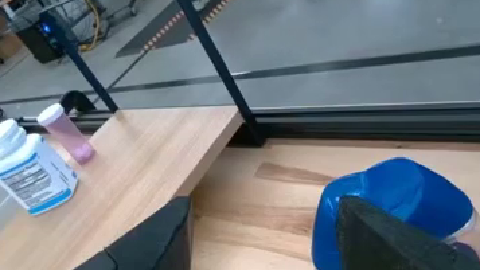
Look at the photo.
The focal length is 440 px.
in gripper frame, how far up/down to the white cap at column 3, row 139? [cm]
Down: 7.1 cm.
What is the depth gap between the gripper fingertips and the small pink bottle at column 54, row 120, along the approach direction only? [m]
0.307 m.
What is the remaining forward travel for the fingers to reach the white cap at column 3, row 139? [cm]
24.7 cm.
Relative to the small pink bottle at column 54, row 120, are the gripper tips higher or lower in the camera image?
Lower.
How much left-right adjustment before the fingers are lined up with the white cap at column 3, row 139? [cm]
Left: 19.9 cm.
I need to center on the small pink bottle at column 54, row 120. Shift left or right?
Left.
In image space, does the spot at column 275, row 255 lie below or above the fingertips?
Below.
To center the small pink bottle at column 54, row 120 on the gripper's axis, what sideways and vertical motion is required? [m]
Left: 0.178 m, down: 0.074 m.
